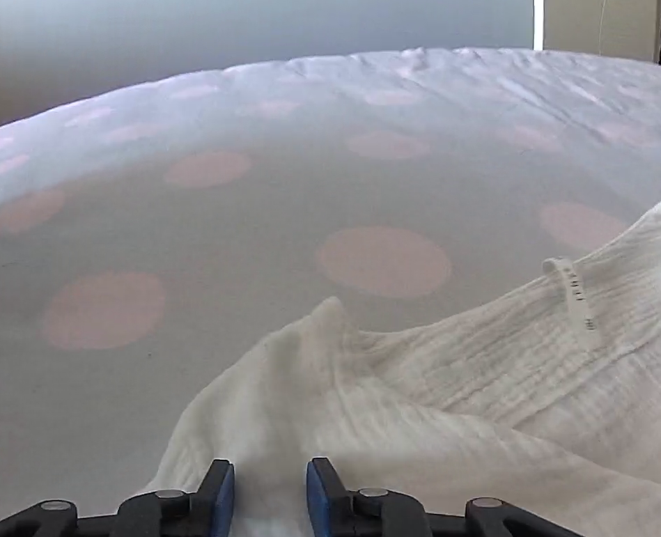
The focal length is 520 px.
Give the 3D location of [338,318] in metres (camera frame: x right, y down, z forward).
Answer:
(0.003, 0.020, 0.210)

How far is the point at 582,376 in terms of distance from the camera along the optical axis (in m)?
0.198

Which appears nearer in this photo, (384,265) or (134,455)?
(134,455)

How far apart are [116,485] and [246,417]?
0.055 metres

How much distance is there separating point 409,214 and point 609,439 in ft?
0.628

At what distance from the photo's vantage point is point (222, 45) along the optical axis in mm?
1506

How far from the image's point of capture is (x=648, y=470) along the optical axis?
157 millimetres

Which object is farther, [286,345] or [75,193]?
[75,193]

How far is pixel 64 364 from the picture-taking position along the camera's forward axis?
218mm

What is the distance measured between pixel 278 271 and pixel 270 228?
0.049 meters

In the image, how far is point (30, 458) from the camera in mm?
172

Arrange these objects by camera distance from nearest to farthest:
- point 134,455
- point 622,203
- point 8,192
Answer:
1. point 134,455
2. point 622,203
3. point 8,192

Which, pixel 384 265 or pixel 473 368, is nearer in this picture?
pixel 473 368

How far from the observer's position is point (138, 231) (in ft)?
1.063

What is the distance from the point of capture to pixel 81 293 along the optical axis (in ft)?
0.877

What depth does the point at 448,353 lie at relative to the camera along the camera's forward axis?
8.32 inches

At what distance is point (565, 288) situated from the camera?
24.9 centimetres

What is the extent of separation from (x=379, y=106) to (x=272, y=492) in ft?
1.589

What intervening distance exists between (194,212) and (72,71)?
1.398m

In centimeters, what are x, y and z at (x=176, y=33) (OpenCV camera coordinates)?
(-44.8, -74.5, 144.5)

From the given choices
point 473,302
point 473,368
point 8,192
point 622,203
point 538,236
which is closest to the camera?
point 473,368

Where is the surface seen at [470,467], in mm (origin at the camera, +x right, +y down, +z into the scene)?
(47, 63, 157)

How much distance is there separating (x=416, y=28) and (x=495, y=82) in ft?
3.606
